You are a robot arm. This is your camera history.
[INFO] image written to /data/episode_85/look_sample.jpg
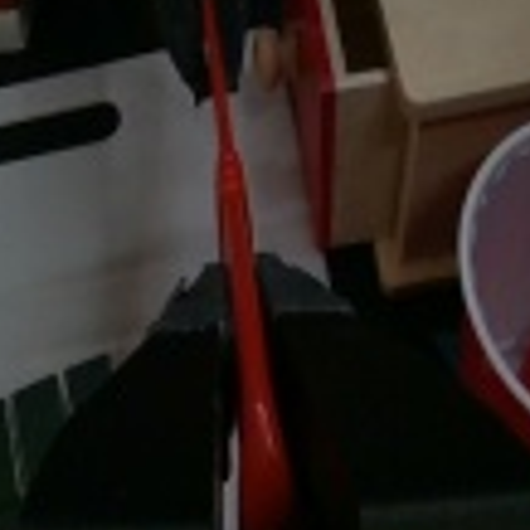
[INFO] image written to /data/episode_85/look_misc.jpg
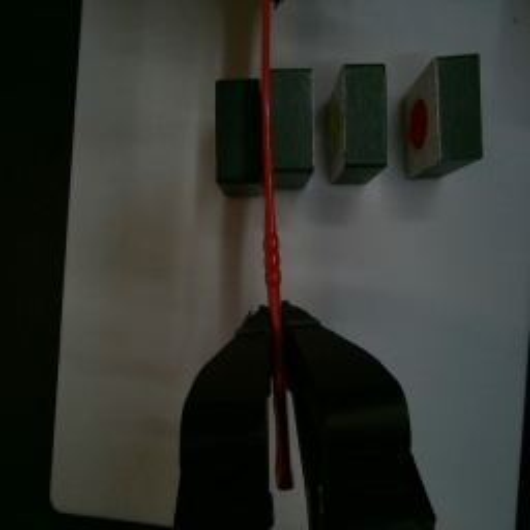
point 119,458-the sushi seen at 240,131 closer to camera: the sushi seen at 240,131
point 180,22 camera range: 19 centimetres
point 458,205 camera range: 19 centimetres
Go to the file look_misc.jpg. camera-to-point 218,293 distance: 19 centimetres
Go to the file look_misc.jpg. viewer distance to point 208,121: 19 centimetres
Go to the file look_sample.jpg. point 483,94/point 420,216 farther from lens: point 420,216
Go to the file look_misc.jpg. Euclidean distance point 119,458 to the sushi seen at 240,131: 16 centimetres
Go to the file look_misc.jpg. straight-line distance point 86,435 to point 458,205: 24 centimetres
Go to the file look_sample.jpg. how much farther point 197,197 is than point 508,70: 11 centimetres
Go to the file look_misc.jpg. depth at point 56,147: 19 centimetres
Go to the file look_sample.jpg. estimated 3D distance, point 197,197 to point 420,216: 12 centimetres
